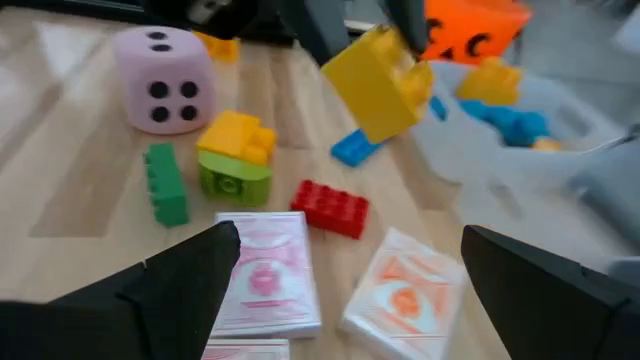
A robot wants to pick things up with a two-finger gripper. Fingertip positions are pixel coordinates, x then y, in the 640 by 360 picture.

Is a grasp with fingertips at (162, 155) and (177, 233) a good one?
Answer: Yes

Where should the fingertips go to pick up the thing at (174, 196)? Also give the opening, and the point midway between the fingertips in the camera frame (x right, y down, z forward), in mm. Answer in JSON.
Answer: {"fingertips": [[131, 178], [200, 215]], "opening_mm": 70, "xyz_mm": [-124, 12, 259]}

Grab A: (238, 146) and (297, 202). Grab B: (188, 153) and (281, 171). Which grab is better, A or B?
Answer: B

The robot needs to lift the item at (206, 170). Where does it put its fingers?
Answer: [[186, 160], [279, 165]]

